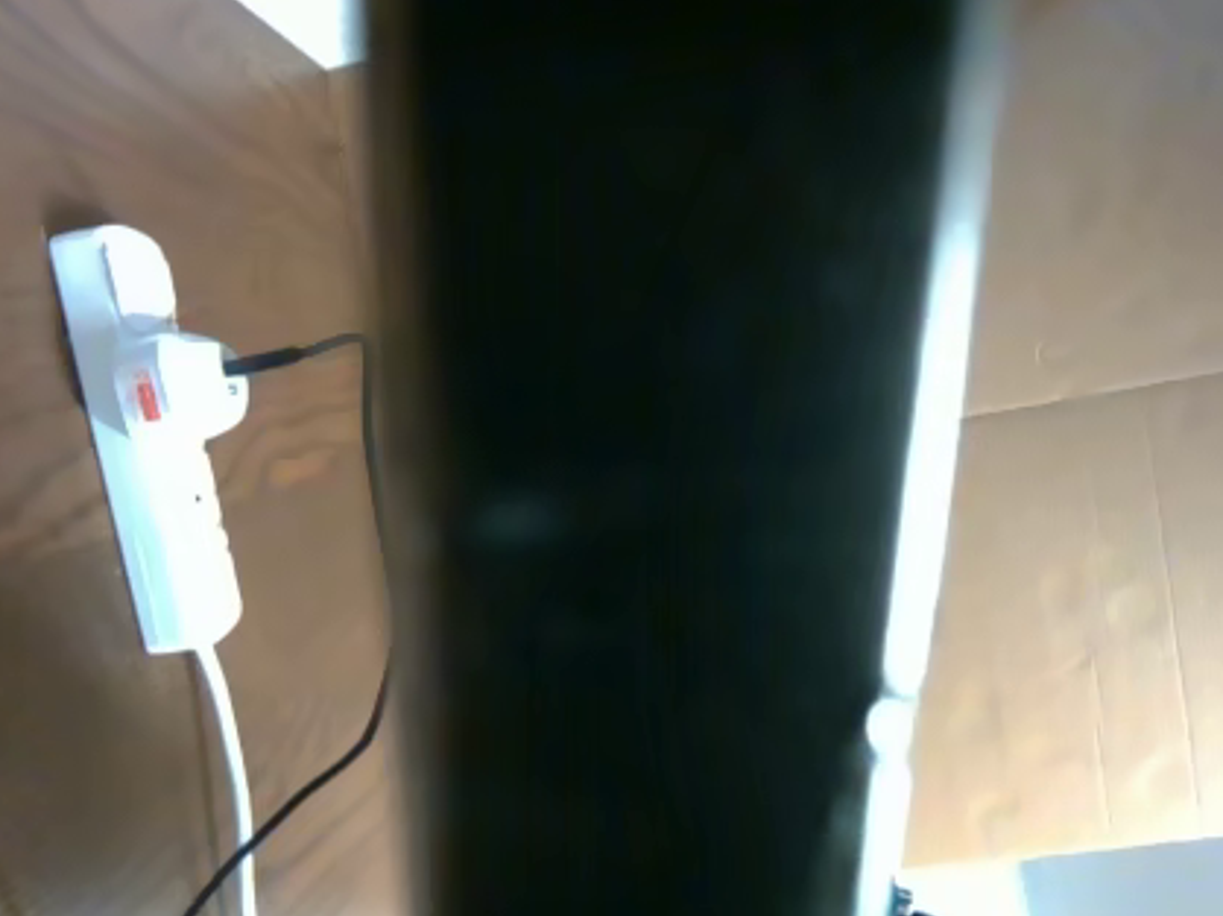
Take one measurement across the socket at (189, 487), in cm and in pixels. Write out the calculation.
True span ≈ 20.1 cm
Opposite edges: (125, 227), (225, 634)
Span in pixels = √((225 - 125)² + (634 - 227)²) = 419 px
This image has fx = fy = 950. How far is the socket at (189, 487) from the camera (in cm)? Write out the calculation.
Distance = focal length · true span / span in pixels = 950 · 20.1 / 419 = 45.6 cm
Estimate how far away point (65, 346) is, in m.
0.43
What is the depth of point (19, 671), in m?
0.37
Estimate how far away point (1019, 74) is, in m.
0.77
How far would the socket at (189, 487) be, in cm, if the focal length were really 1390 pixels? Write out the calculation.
Distance = focal length · true span / span in pixels = 1390 · 20.1 / 419 = 66.7 cm
